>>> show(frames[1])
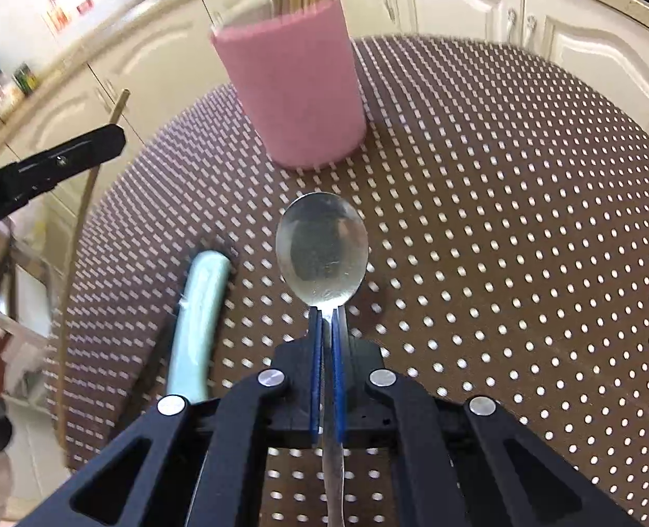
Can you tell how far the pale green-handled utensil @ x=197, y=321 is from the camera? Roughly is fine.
~17cm.
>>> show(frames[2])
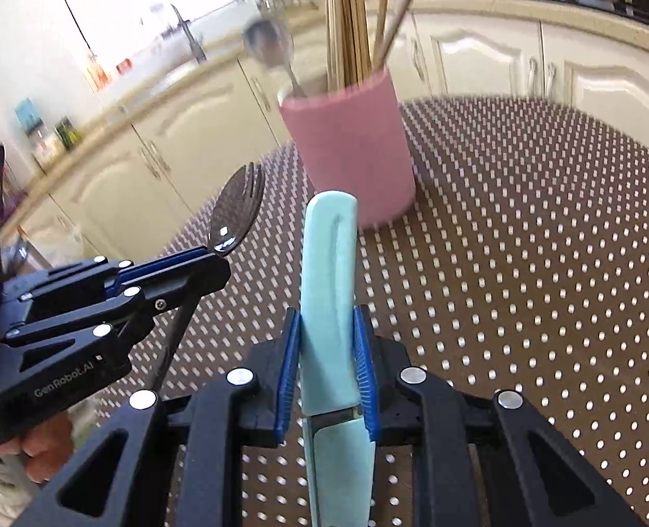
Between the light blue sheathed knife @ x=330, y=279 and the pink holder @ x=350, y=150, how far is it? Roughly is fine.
~11cm.
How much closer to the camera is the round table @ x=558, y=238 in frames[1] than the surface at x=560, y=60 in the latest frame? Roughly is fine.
24cm.
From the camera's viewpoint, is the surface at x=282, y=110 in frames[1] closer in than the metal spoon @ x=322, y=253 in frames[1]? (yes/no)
No.
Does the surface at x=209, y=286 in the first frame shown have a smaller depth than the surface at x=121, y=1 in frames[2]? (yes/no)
Yes.
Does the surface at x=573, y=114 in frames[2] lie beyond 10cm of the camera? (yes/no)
Yes.
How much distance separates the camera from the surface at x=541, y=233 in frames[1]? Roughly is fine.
~16cm.
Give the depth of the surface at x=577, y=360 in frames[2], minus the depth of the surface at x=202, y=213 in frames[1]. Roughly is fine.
-10cm.
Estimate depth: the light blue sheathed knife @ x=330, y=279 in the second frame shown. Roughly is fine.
~12cm.
